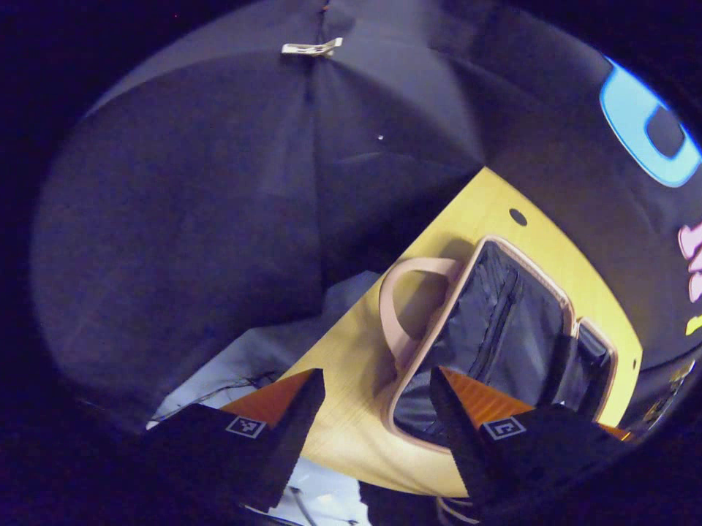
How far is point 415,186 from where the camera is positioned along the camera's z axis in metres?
0.59

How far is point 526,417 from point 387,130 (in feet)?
1.74

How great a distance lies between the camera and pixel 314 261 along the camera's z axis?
0.57 m

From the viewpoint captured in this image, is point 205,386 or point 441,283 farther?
point 205,386

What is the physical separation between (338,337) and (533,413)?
0.20 meters

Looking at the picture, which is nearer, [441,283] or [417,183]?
[441,283]

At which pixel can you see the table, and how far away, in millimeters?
(350, 364), 222 millimeters

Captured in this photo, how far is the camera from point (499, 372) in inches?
7.61

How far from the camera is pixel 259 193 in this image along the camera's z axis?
1.256 feet

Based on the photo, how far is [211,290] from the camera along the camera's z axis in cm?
49.2

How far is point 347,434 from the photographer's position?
0.18 m

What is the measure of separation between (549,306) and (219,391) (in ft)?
3.45

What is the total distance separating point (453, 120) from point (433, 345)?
20.15 inches

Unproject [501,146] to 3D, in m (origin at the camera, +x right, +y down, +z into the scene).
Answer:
(0.354, -0.330, 0.415)

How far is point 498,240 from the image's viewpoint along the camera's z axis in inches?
10.61

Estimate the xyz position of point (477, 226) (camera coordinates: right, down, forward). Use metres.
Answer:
(0.226, -0.076, 0.371)

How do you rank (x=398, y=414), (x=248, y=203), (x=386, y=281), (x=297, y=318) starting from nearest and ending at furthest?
(x=398, y=414)
(x=386, y=281)
(x=248, y=203)
(x=297, y=318)

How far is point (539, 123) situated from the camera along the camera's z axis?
0.28 metres
